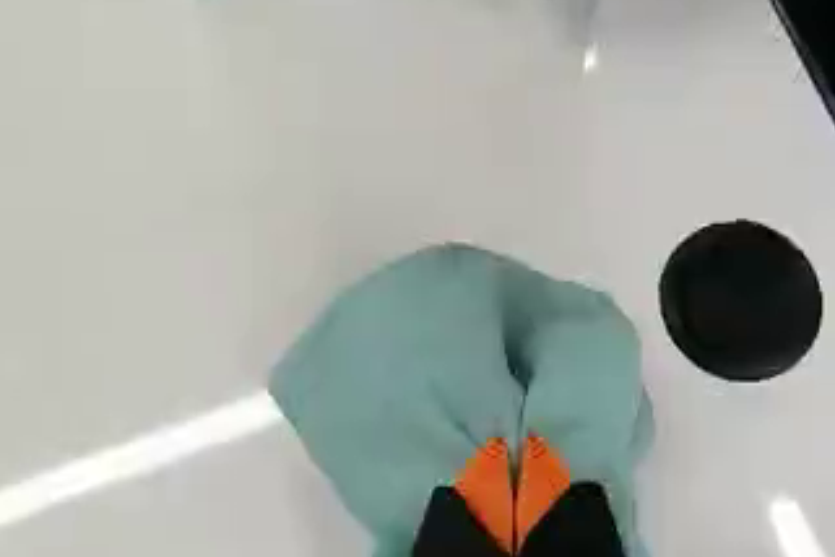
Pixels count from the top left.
(1) Give me the width of the round black cap, please. Use centimetres.
Solution: 8.9 cm
(2) what is distance of the white table to the camera
Use centimetres.
Solution: 34.2 cm
(3) Determine the distance from the white table to the round black cap. Use centimetres.
Solution: 40.0 cm
